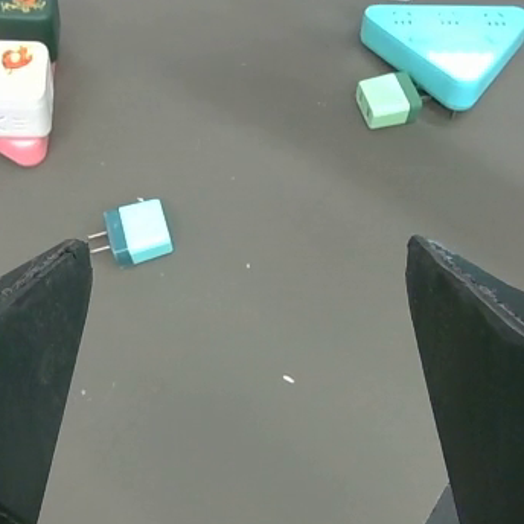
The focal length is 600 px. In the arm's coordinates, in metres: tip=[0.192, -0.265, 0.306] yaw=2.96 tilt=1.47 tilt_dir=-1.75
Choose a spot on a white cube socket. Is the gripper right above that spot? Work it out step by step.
White cube socket: pixel (12, 95)
Going straight down, the gripper lands at: (269, 454)
Error right in the picture ≈ -0.187 m
Error up in the picture ≈ 0.232 m
Picture right, in the arm's axes = (cos(yaw), sin(yaw)) = (cos(2.96), sin(2.96)) = (-0.984, 0.181)
Picture up, in the arm's axes = (-sin(yaw), cos(yaw)) = (-0.181, -0.984)
Move = error right × picture right + error up × picture up = -0.187 × (-0.984, 0.181) + 0.232 × (-0.181, -0.984) = (0.142, -0.262) m
Goal = tip + move = (0.192, -0.265) + (0.142, -0.262) = (0.334, -0.527) m
Length of the move = √(0.142² + (-0.262)²) = 0.298 m
Lined up (within 0.02 m)? 0.298 ≥ 0.02, so no
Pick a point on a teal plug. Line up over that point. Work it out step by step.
Teal plug: pixel (137, 232)
Going straight down, the gripper lands at: (269, 454)
Error right in the picture ≈ -0.096 m
Error up in the picture ≈ 0.149 m
Picture right, in the arm's axes = (cos(yaw), sin(yaw)) = (cos(2.96), sin(2.96)) = (-0.984, 0.181)
Picture up, in the arm's axes = (-sin(yaw), cos(yaw)) = (-0.181, -0.984)
Move = error right × picture right + error up × picture up = -0.096 × (-0.984, 0.181) + 0.149 × (-0.181, -0.984) = (0.067, -0.164) m
Goal = tip + move = (0.192, -0.265) + (0.067, -0.164) = (0.259, -0.429) m
Length of the move = √(0.067² + (-0.164)²) = 0.177 m
Already lined up (within 0.02 m)? 0.177 ≥ 0.02, so no
